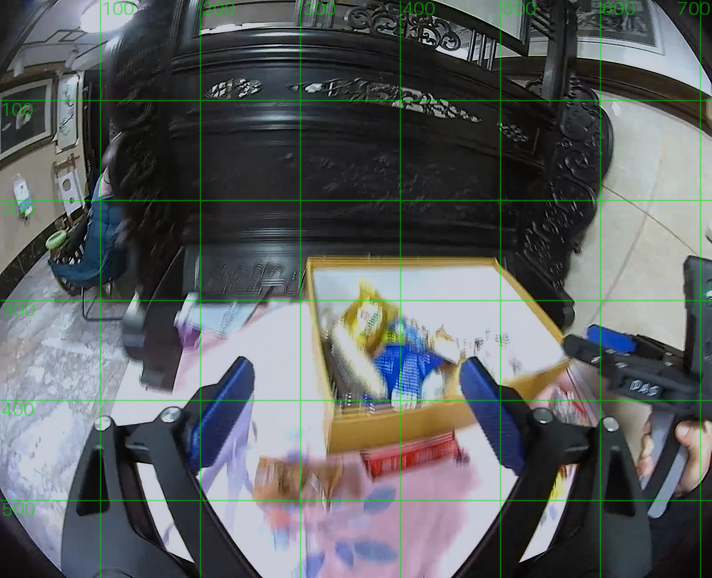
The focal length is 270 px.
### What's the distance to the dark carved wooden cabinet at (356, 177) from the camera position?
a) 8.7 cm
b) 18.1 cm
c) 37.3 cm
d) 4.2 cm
c

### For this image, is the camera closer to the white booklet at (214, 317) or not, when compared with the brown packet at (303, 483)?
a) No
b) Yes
a

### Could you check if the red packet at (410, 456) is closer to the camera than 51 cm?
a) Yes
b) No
a

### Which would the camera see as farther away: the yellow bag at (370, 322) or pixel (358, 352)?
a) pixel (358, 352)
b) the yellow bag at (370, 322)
b

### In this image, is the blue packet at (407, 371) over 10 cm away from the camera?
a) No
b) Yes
b

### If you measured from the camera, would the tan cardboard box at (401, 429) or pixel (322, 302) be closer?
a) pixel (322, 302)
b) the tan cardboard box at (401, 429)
b

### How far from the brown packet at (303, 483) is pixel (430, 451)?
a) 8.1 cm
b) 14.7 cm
b

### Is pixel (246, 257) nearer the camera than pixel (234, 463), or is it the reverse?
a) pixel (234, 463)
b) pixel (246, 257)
a

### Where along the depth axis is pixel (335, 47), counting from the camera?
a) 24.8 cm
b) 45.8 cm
a

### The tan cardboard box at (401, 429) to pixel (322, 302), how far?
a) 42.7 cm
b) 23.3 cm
b

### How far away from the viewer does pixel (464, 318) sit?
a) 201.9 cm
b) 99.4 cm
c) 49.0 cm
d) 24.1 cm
c

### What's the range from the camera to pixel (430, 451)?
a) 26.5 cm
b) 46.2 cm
a

